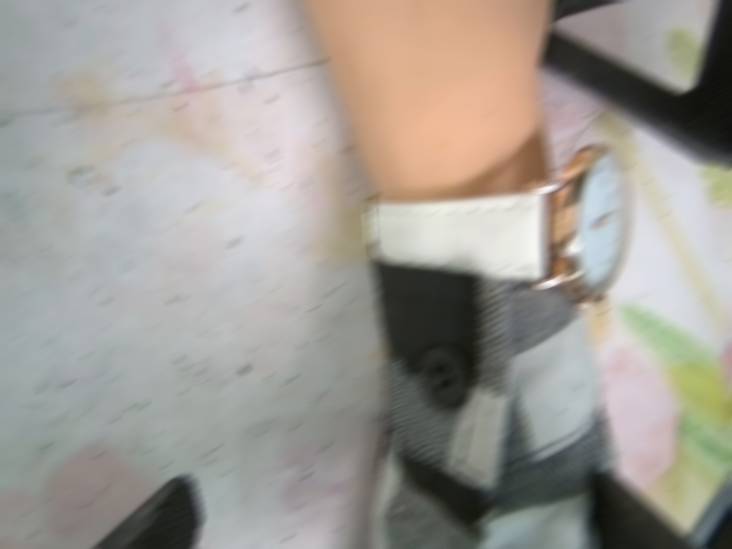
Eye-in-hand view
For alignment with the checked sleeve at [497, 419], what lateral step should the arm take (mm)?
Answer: Right 22 millimetres.
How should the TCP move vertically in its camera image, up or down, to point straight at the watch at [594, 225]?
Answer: Up.
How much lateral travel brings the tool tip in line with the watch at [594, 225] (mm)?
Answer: Right 43 millimetres.
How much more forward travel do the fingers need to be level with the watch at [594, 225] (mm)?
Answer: About 19 millimetres.
